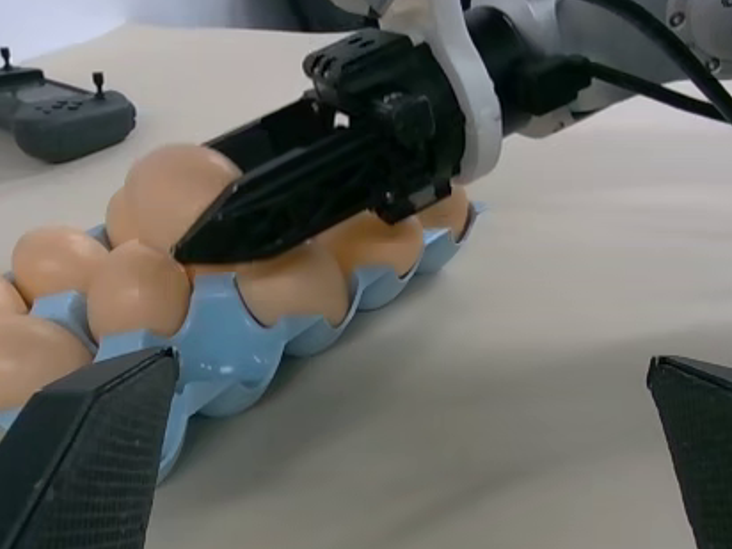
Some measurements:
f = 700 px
Please tell me whether the surface at [446, 539] or the surface at [123, 498] is farther from the camera.
Answer: the surface at [446, 539]
Please tell me whether the surface at [111, 116] or the surface at [340, 173] is farther from the camera.
Answer: the surface at [111, 116]
Please tell me whether the surface at [443, 238] or the surface at [651, 84] is farther from the camera.
Answer: the surface at [443, 238]
Looking at this photo, what's the depth of the surface at [270, 276]? A rough figure will do. Spell it out.
Answer: twenty-four centimetres
How far is it from the surface at [651, 84] over to the surface at [443, 238]? A rough figure will do. Spell it out.
Answer: eleven centimetres
What is the distance between the surface at [123, 498] and the surface at [446, 539], measured point to point? A rough figure will do. Spell it out.
Answer: fourteen centimetres
